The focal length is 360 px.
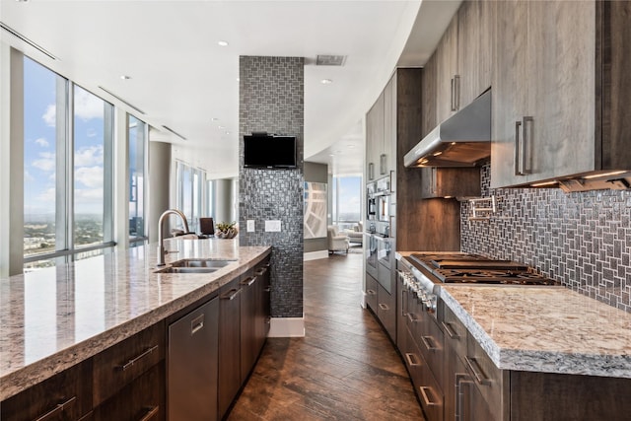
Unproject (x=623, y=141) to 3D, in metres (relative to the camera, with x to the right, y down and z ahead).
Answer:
(0.84, -0.19, 0.97)

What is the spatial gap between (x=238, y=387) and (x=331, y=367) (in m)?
0.87

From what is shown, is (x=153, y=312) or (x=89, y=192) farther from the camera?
(x=89, y=192)

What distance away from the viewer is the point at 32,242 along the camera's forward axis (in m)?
4.21

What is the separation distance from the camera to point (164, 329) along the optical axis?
135 cm

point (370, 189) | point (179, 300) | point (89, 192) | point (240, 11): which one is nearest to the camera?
point (179, 300)

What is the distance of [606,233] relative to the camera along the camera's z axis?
1.37 metres

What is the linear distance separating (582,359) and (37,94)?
216 inches

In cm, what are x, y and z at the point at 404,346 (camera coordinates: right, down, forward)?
(69, 105, 277)

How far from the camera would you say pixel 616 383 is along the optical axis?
92 centimetres

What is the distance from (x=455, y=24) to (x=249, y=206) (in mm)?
2344

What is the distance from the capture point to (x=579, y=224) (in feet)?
5.06

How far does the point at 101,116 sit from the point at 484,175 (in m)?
5.77

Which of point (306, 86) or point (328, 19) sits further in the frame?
point (306, 86)

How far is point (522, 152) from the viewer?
1.36m

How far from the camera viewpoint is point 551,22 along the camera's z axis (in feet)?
3.92

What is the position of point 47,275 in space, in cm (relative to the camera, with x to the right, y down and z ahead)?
(-142, 34, 190)

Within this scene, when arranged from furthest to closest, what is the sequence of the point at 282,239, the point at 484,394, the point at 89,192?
1. the point at 89,192
2. the point at 282,239
3. the point at 484,394

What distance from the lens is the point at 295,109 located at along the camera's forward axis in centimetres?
365

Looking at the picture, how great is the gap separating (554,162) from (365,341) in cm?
273

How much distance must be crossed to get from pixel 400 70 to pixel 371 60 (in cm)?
69

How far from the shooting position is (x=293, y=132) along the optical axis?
3.65m

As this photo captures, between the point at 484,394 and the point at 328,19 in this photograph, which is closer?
the point at 484,394
